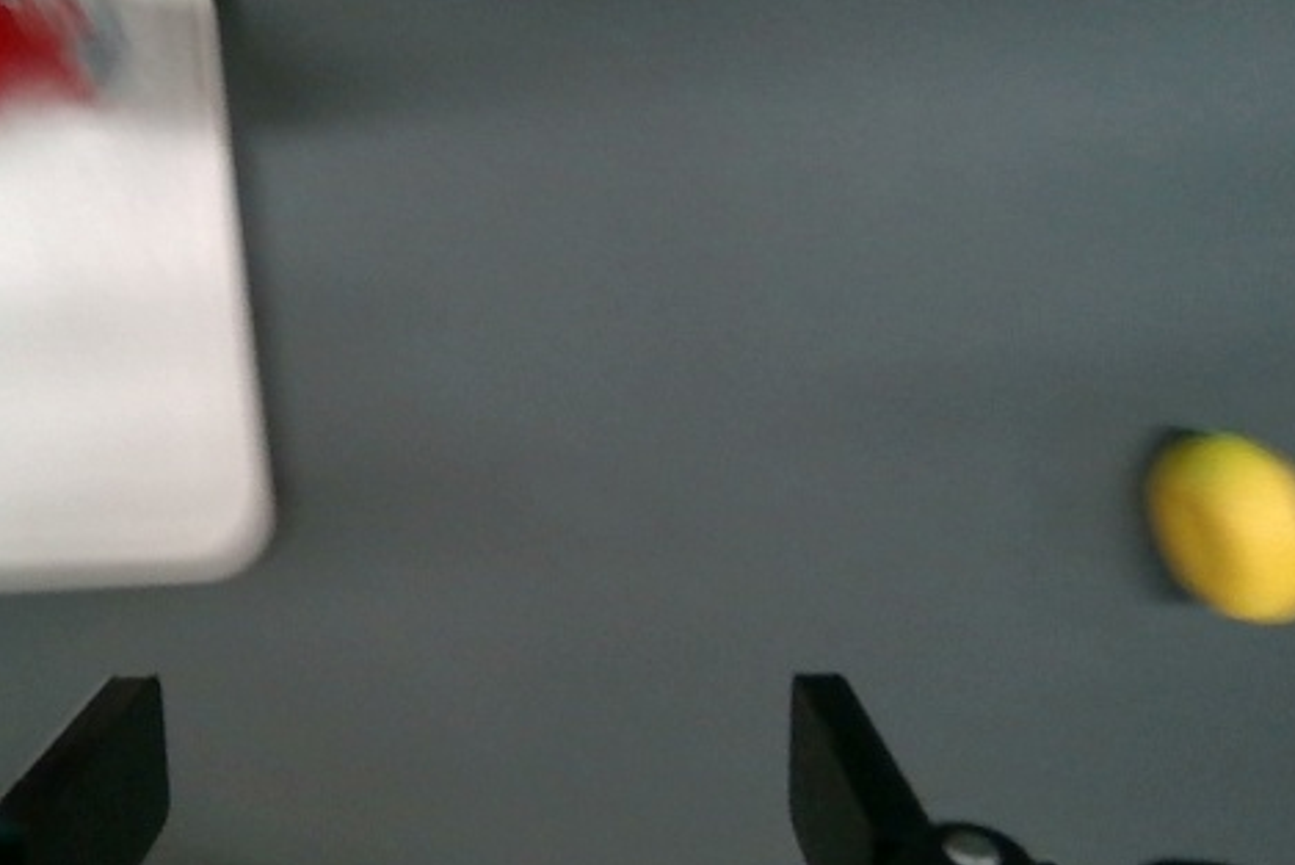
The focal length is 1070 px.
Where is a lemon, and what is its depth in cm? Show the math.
Position in the image: (1241, 520)
Edges: (1243, 438), (1243, 620)
Size in the image = 620 − 438 = 182 px
Actual size ≈ 7.7 cm
Distance from the camera = focal length × actual size ÷ size in the image = 1070 × 7.7 ÷ 182 = 45.3 cm
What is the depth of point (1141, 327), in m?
0.452
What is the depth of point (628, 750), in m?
0.493
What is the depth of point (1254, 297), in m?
0.451
